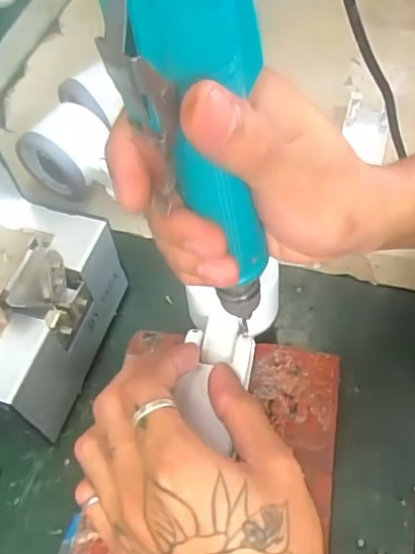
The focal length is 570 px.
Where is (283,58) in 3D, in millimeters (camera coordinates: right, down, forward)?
(76, -210, 538)

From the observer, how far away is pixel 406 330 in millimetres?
389

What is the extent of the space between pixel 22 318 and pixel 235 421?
134 millimetres

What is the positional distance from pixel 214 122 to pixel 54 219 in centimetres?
22.1

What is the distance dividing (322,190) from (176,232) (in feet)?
0.195

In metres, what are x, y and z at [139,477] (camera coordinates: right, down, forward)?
(-0.028, 0.086, 0.249)

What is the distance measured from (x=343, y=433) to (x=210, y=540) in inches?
5.86

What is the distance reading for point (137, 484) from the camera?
249mm

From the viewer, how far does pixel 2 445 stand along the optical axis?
1.230 feet

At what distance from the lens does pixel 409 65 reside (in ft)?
1.717

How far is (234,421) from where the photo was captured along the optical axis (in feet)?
0.919

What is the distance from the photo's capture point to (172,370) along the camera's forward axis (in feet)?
0.939

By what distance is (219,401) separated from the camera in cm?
29.0

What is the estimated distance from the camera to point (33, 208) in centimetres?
37.1

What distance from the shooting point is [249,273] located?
0.265 metres

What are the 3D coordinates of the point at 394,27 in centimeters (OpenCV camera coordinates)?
(19.1, -25.2, 55.4)

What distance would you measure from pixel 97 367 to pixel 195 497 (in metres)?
0.183
